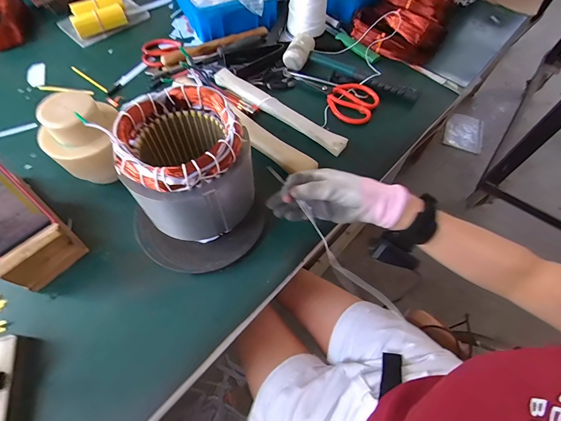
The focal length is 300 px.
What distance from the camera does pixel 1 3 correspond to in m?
0.661

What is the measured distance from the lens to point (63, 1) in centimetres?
71.1

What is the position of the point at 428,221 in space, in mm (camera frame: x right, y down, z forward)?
(187, 14, 378)

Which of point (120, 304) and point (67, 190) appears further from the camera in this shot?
point (67, 190)

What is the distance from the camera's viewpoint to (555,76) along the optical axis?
1591 millimetres

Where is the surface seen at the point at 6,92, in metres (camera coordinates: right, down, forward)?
(-0.537, -0.232, 0.586)

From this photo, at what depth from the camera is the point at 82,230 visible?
0.455 metres

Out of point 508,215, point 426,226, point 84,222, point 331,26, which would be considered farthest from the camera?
point 508,215

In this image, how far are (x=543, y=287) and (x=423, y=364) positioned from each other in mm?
228

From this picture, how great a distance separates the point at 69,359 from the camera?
37.5 cm

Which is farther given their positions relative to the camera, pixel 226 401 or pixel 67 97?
pixel 226 401

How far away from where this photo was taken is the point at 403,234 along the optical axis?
1.302 ft

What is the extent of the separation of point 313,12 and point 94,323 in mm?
703

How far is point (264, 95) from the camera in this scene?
0.576 metres

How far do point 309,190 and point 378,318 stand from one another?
31.2 cm

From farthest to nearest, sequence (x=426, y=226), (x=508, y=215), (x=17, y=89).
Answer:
1. (x=508, y=215)
2. (x=17, y=89)
3. (x=426, y=226)

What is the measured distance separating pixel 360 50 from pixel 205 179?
54.2 centimetres

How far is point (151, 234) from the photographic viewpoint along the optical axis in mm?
437

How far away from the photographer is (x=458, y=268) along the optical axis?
0.391 m

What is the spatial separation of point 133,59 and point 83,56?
0.356ft

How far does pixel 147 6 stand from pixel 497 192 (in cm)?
128.9

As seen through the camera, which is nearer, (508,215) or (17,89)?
(17,89)

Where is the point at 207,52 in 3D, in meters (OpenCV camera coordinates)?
(-0.158, -0.343, 0.649)
